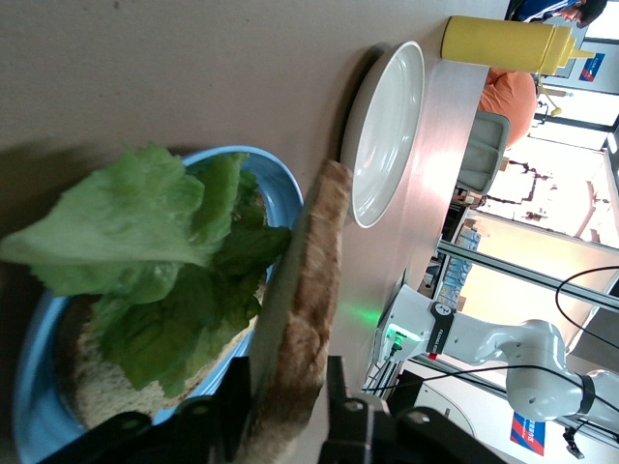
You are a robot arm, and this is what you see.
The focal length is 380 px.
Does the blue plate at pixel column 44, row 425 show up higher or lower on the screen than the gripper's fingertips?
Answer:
Lower.
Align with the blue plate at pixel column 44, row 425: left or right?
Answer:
Left.
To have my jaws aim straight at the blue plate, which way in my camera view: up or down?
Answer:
Down.
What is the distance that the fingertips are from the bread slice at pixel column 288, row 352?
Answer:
Roughly 1.8 inches.
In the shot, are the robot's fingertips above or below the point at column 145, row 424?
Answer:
Above.
